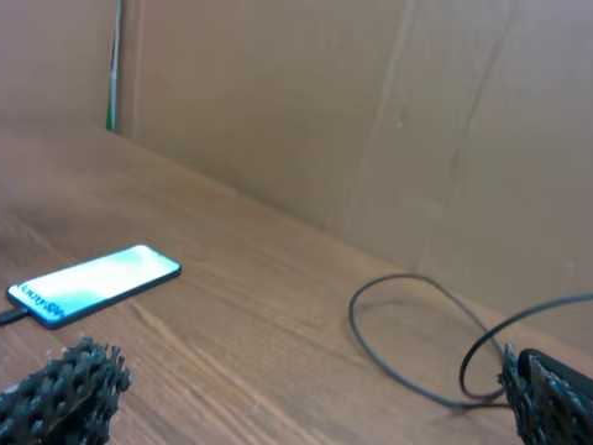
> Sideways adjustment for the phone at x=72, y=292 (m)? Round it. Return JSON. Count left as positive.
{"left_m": 0.25}
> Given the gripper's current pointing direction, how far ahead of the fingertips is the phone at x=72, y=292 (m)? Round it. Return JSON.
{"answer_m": 0.26}
